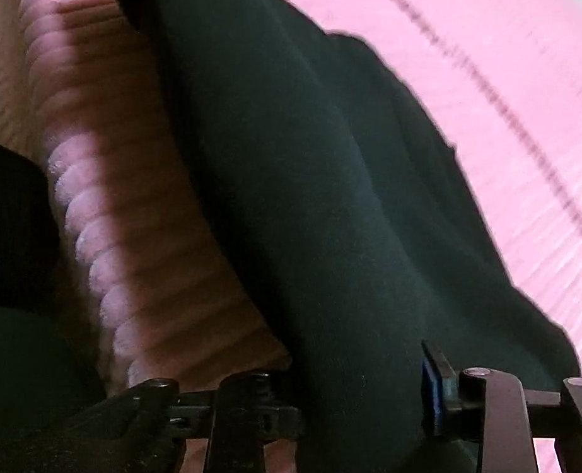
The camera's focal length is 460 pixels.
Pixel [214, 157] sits 11.8 centimeters from the camera.
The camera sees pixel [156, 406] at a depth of 8.3 centimeters.
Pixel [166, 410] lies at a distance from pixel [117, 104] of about 21.9 centimeters.
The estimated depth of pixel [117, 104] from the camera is 25.5 centimeters.
